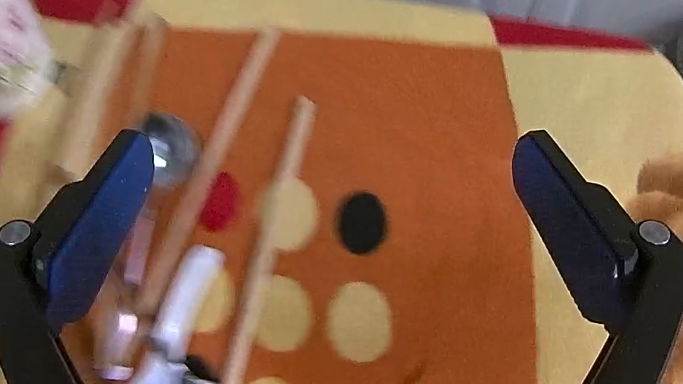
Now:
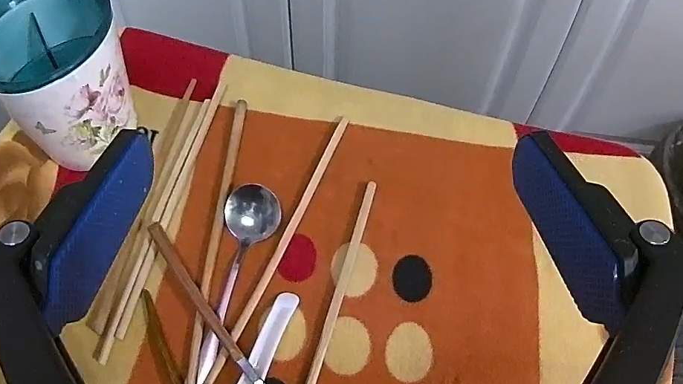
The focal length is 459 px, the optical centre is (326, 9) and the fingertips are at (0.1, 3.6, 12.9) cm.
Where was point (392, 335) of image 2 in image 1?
[337, 298]
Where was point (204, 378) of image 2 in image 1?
[121, 354]
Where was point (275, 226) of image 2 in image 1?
[191, 162]
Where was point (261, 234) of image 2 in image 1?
[176, 173]
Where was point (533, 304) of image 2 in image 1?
[522, 249]
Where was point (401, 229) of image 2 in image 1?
[346, 158]
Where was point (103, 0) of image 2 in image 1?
out of view
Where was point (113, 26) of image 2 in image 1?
out of view
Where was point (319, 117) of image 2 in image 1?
[245, 27]
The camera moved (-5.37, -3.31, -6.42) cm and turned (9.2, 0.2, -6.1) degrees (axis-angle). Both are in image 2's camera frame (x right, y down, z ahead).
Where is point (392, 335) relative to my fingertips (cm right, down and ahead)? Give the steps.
In image 1: (337, 298)
Lens distortion: too large to triangulate
Depth ≈ 23.2 cm
Right of the camera ≈ 4.1 cm
Down from the camera ≈ 20.4 cm
From the fingertips = (right, down, depth) − fingertips = (4.1, 20.4, 23.2) − (0.1, 3.6, 12.9) = (4.0, 16.8, 10.3) cm
Would the fingertips close on that exact spot? no
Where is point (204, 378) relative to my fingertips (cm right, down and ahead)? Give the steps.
In image 1: (121, 354)
Lens distortion: too large to triangulate
Depth ≈ 20.4 cm
Right of the camera ≈ -7.4 cm
Down from the camera ≈ 22.4 cm
From the fingertips = (right, down, depth) − fingertips = (-7.4, 22.4, 20.4) − (0.1, 3.6, 12.9) = (-7.5, 18.8, 7.5) cm
Would the fingertips close on that exact spot? no
